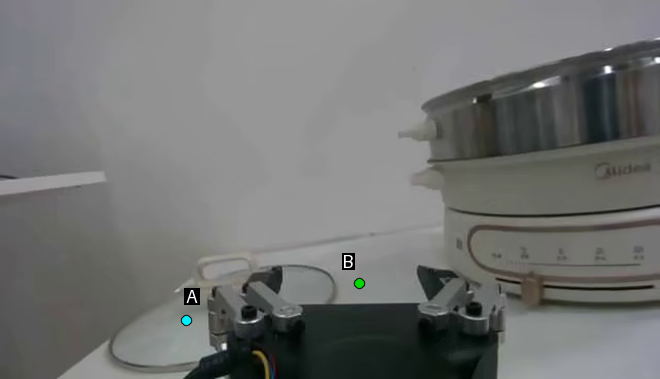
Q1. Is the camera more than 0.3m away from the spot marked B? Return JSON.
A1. {"answer": true}

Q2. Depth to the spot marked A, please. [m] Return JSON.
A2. {"answer_m": 0.440}

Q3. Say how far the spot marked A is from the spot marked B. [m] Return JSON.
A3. {"answer_m": 0.234}

